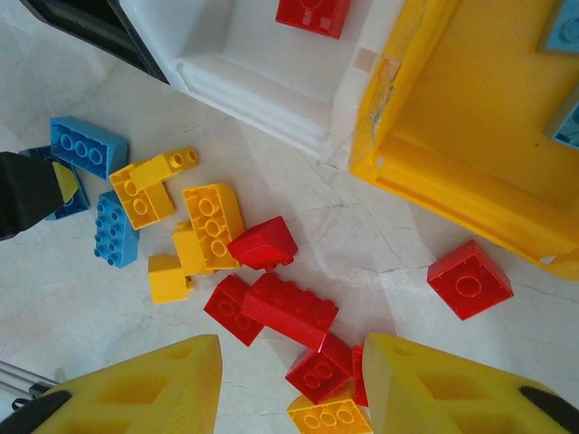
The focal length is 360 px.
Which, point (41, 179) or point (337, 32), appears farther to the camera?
point (41, 179)

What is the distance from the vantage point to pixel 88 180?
32.6 centimetres

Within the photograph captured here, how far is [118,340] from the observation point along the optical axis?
0.395 meters

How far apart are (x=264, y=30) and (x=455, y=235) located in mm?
169

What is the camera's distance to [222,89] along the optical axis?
19.5cm

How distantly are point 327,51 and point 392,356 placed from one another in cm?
18.0

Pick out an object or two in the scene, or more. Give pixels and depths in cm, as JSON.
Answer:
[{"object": "white bin", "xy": [262, 55], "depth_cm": 21.8}, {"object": "yellow bin", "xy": [470, 117], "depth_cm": 18.6}, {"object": "lone red brick", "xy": [469, 278], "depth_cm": 19.6}]

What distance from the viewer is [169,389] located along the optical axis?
6.4 centimetres

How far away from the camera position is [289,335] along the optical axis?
0.249 metres

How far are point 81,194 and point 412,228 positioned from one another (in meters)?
0.287

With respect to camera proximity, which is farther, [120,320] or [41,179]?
[120,320]

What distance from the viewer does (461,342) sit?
23.2 centimetres

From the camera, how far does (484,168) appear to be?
190 millimetres

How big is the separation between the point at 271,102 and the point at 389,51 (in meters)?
0.076

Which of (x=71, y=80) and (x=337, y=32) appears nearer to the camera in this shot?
(x=337, y=32)

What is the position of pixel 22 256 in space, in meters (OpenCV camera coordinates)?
(-0.313, 0.045, 0.418)

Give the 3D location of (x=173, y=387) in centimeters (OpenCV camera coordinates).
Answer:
(-2.0, 3.1, 6.4)

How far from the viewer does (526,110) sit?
17.6cm
